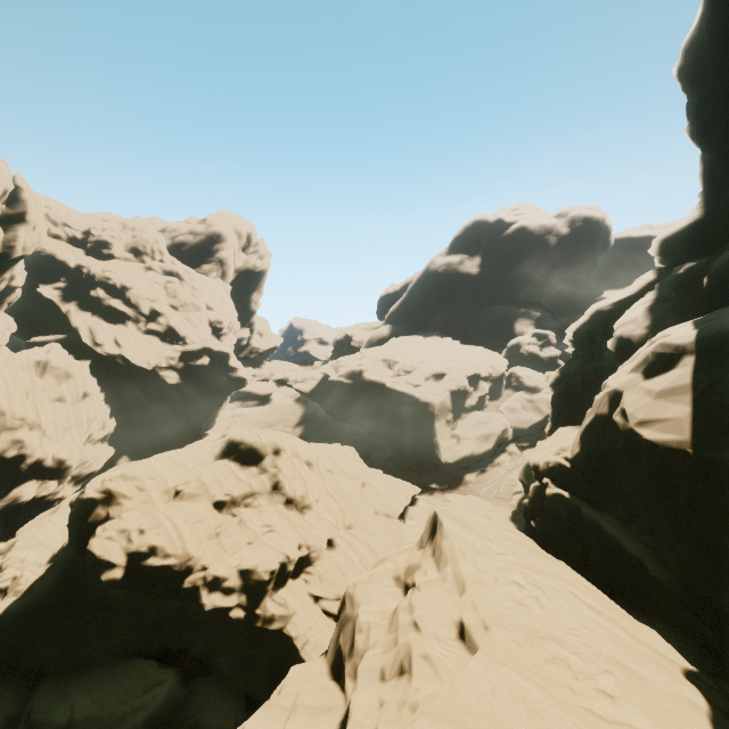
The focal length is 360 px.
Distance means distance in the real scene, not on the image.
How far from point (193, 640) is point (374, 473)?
59.6 feet

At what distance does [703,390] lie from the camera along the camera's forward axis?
12914 mm

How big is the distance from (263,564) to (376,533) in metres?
10.2

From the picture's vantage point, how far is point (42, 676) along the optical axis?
18484 mm

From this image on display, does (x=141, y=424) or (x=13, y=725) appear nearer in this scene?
(x=13, y=725)

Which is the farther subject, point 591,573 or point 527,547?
point 591,573

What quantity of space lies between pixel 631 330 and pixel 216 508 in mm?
26050

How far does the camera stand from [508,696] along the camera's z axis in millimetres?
6234

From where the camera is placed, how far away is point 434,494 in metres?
42.1

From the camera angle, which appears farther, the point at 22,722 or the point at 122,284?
the point at 122,284

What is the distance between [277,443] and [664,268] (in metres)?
28.9

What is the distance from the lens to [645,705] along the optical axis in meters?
7.34

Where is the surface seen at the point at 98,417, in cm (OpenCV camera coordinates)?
(-3236, 644, 4434)

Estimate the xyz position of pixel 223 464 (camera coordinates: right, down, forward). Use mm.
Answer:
(-8521, 6037, 22078)

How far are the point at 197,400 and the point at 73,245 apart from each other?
34.9m

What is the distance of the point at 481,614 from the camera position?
363 inches

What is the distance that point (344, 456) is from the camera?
109 feet

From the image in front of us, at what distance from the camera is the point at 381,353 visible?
203 ft

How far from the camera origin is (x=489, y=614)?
916 cm

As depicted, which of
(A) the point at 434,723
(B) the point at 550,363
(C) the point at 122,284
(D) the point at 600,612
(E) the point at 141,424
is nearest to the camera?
(A) the point at 434,723

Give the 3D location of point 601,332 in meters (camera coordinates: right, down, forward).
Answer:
(18.09, -2.47, 27.77)

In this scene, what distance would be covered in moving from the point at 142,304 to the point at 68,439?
2297cm

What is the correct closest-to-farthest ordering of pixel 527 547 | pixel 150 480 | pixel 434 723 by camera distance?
1. pixel 434 723
2. pixel 527 547
3. pixel 150 480
